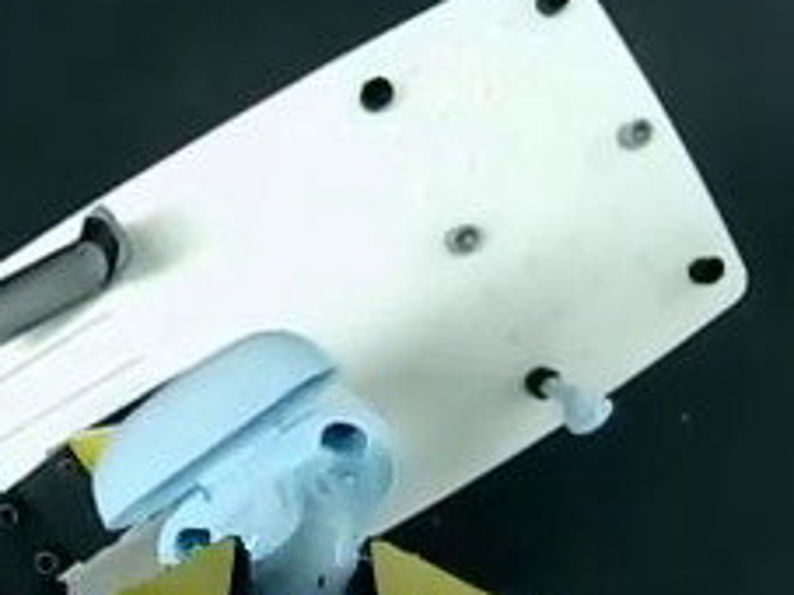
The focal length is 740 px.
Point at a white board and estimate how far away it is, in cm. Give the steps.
Position in the image: (309, 218)
Edges: (227, 122), (447, 496)
Size in pixels = √((447 - 227)² + (496 - 122)²) = 434 px
True size ≈ 16.0 cm
Depth = focal length · true size / size in pixels = 740 · 16.0 / 434 = 27.3 cm
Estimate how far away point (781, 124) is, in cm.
26.9
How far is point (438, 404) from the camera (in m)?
0.262
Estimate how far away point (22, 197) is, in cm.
27.3
